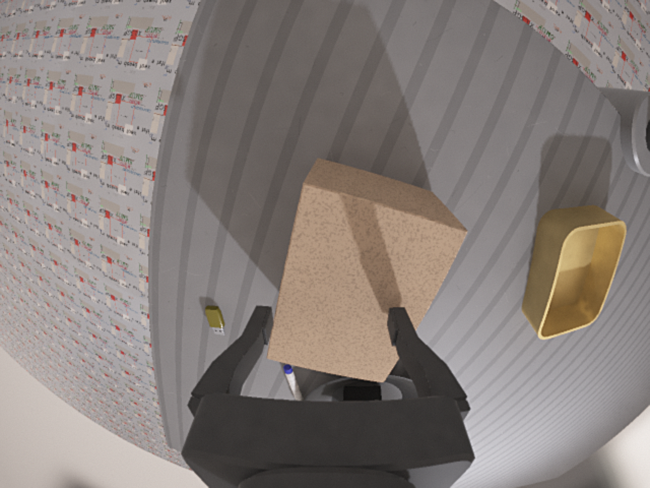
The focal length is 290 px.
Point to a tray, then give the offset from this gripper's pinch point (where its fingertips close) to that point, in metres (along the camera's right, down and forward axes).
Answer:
[577, 268], offset (0.270, -0.016, 0.059)

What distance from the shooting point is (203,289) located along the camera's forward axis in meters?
0.27

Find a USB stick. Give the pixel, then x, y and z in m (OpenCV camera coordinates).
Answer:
(215, 319), at (-0.113, 0.078, 0.278)

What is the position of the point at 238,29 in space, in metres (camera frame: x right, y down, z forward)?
(-0.064, -0.158, 0.167)

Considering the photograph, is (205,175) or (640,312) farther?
(640,312)

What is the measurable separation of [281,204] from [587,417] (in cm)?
82.2

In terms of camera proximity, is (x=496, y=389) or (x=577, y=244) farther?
(x=496, y=389)

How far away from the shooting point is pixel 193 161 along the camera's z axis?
0.21 m

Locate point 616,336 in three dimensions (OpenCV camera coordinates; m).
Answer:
(0.469, 0.148, 0.277)

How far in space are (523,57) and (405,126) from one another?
0.12m

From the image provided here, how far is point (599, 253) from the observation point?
0.682 feet

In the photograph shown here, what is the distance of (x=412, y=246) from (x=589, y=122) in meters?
0.22

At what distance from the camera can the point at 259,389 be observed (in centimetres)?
34.3

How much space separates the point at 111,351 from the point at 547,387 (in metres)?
2.50

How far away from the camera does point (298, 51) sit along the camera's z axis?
17.4 cm

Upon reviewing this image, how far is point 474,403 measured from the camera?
0.34m

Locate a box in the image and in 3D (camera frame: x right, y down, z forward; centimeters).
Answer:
(359, 269), at (1.9, 1.4, 16.0)

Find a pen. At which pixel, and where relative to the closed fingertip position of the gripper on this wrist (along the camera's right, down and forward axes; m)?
(293,382), offset (-0.041, 0.121, 0.145)

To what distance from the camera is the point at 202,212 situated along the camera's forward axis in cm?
23.5

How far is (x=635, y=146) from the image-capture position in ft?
0.49

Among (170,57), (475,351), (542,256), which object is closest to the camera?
(542,256)
